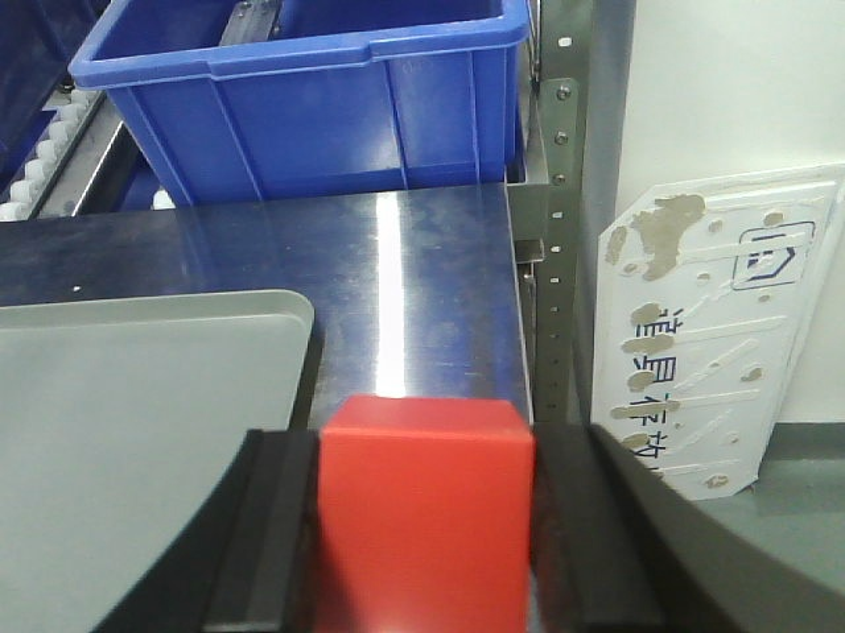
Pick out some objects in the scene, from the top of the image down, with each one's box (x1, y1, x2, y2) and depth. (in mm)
blue plastic bin: [71, 0, 528, 204]; 509 mm
white plastic panel: [617, 0, 845, 422]; 727 mm
white plastic panel: [593, 164, 845, 498]; 903 mm
gray plastic tray: [0, 290, 313, 633]; 413 mm

